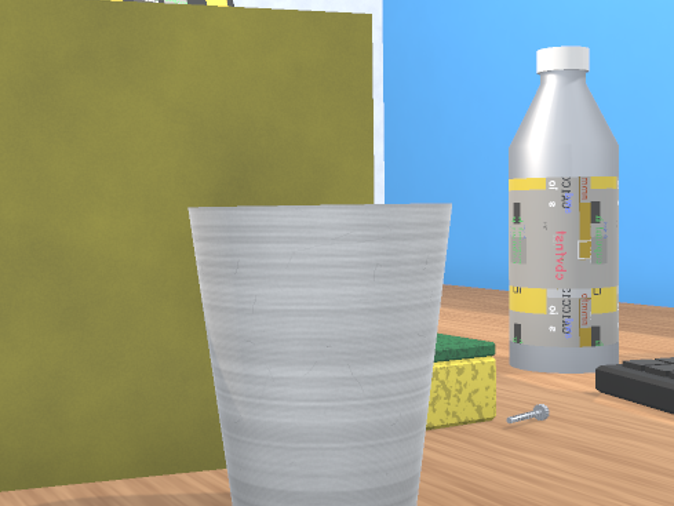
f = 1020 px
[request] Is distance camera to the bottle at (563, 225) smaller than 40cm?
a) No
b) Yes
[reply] a)
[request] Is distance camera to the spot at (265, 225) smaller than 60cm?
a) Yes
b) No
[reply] a)
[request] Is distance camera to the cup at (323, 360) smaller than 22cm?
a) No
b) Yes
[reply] a)
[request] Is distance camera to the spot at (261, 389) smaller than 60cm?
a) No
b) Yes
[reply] b)
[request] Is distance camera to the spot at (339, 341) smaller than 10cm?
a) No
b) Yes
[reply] a)
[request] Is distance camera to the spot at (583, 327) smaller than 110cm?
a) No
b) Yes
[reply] b)
